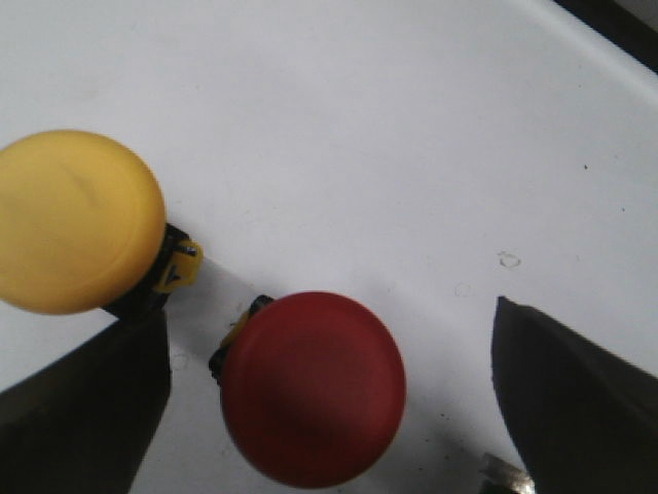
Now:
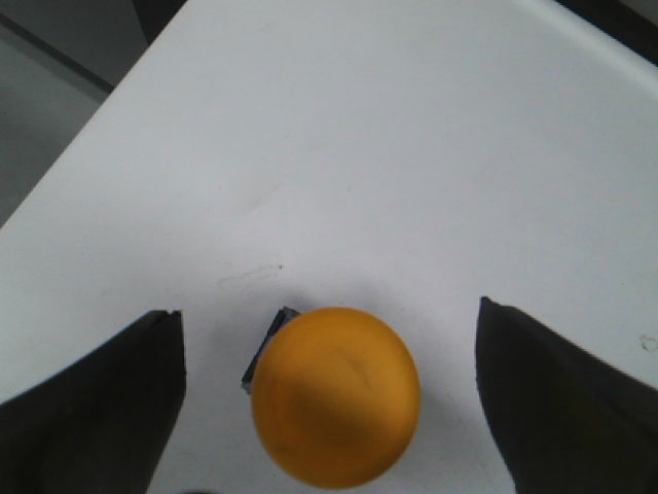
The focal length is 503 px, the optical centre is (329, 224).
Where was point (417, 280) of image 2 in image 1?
[265, 183]
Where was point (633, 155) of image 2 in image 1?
[506, 75]
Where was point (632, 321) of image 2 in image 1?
[492, 237]
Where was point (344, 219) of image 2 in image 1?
[190, 117]
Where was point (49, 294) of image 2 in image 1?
out of view
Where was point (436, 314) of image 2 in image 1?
[282, 219]
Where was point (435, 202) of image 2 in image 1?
[291, 107]
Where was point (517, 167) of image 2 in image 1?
[383, 78]
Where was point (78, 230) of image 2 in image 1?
out of view
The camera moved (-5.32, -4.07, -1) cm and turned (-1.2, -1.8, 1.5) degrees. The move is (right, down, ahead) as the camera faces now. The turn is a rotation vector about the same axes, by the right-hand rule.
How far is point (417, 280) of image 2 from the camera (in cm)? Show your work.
Same point in image 1: (265, 183)
Lens distortion: small
Without the rotation = (265, 183) rotated by (1.2, 1.8, -1.5) degrees = (280, 174)
Disparity in x = 280 - 417 = -137 px
Pixels from centre = 280 - 329 = -49 px
Depth = (focal length × move right - pixels from centre × move ahead) / disparity = (503 × (-5.32) - (-49) × (-1)) / (-137) = (-2675.96 - 49) / (-137) = -2724.96 / (-137) = 19.9 cm
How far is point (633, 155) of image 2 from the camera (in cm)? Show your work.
Same point in image 1: (506, 75)
Lens distortion: small
Without the rotation = (506, 75) rotated by (1.2, 1.8, -1.5) degrees = (521, 57)
Disparity in x = 521 - 633 = -112 px
Pixels from centre = 521 - 329 = 192 px
Depth = (focal length × move right - pixels from centre × move ahead) / disparity = (503 × (-5.32) - 192 × (-1)) / (-112) = (-2675.96 - (-192)) / (-112) = -2483.96 / (-112) = 22.2 cm
